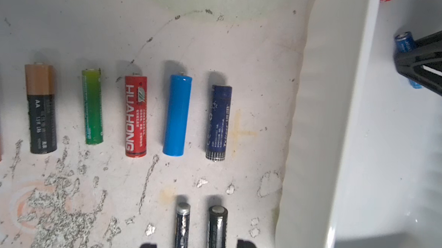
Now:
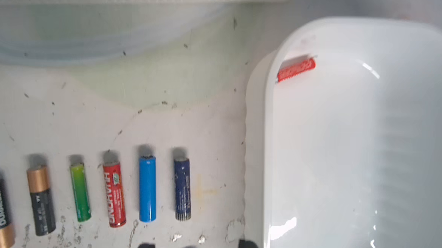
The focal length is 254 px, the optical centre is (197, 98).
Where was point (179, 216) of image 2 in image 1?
[211, 155]
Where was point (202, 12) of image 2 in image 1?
out of view
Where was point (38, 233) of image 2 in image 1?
[33, 150]
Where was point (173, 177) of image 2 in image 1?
[209, 108]
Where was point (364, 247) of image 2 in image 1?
[404, 221]
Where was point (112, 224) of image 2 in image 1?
[129, 153]
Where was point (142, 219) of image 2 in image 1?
[167, 152]
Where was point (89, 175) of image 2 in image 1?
[104, 88]
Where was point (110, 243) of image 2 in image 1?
[122, 179]
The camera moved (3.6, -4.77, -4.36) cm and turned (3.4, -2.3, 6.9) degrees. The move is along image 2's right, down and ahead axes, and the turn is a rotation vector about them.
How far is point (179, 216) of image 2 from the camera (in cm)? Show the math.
Same point in image 1: (211, 155)
Lens distortion: small, but non-square pixels can throw off triangulation
Depth by eye ≈ 21.0 cm
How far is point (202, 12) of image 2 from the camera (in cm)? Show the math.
Same point in image 1: out of view, so can't triangulate
Depth by eye ≈ 21.3 cm
